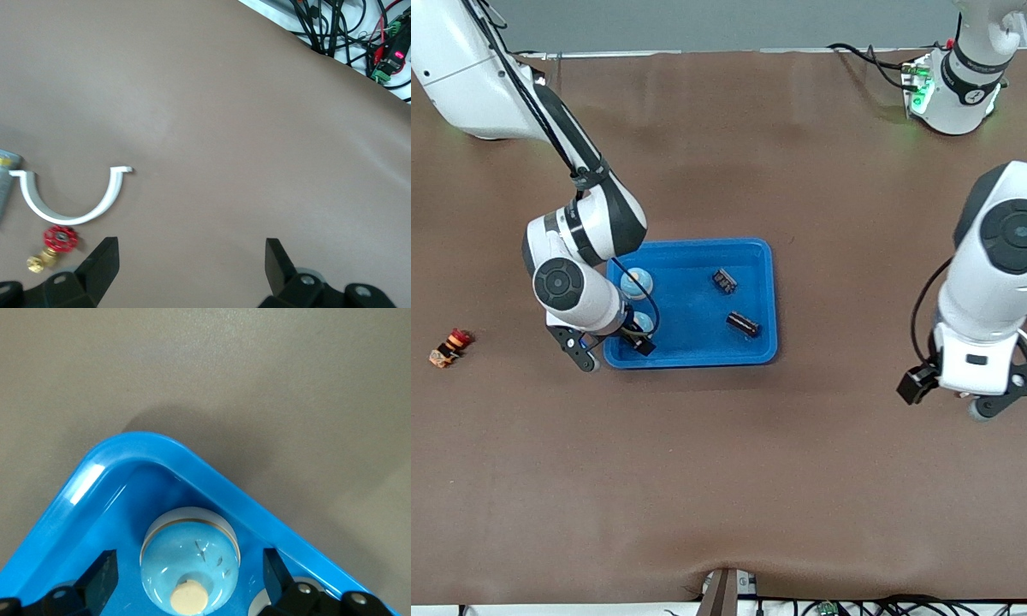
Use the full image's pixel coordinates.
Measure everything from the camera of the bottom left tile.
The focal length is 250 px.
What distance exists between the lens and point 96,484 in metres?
0.123

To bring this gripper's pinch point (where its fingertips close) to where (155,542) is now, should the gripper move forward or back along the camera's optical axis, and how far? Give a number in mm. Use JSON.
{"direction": "back", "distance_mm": 33}

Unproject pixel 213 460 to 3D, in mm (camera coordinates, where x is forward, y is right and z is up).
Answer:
(154, 4, 2)

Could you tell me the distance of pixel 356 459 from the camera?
0.156 m

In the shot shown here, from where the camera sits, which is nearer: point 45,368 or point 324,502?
point 45,368

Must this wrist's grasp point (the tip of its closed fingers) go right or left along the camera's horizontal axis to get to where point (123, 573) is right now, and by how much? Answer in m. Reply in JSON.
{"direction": "left", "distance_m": 0.046}

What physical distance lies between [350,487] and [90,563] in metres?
0.181

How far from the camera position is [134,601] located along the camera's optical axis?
6.96 inches

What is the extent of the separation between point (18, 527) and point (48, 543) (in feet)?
0.169

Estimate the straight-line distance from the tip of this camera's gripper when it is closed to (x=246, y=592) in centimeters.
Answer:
5.4

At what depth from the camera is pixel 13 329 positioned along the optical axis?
0.130 meters

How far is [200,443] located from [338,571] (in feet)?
0.351

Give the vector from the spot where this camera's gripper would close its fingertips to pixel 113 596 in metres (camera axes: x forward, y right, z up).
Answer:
(0.011, -0.056, -0.035)

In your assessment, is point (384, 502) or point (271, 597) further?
point (384, 502)

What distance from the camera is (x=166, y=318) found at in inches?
5.16

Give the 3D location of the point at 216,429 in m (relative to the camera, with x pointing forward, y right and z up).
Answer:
(0.148, 0.005, 0.020)

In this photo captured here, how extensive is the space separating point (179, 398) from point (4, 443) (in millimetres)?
108

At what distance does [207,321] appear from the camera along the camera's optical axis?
132mm

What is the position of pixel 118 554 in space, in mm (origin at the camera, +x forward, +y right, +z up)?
(166, -59, -61)

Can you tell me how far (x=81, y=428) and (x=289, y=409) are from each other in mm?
123

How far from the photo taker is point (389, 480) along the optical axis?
161 millimetres

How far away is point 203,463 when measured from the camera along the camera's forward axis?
0.119 metres

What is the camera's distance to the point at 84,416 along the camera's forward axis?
144mm

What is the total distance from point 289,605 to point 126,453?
0.307 feet
